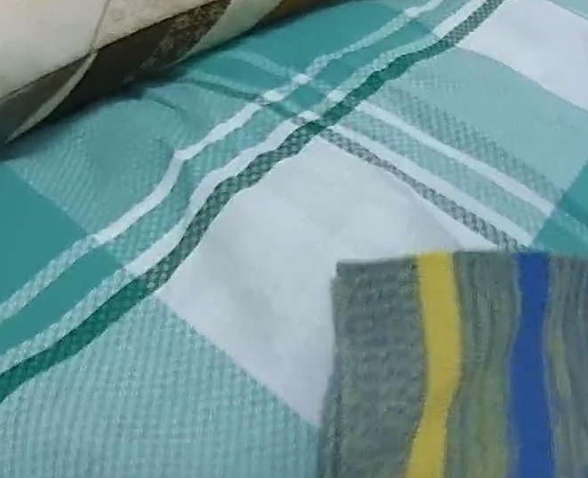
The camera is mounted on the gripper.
- the spot at pixel (12, 470) camera depth: 10cm.
- the spot at pixel (350, 26) camera depth: 21cm.
- the spot at pixel (256, 25) camera depth: 21cm.
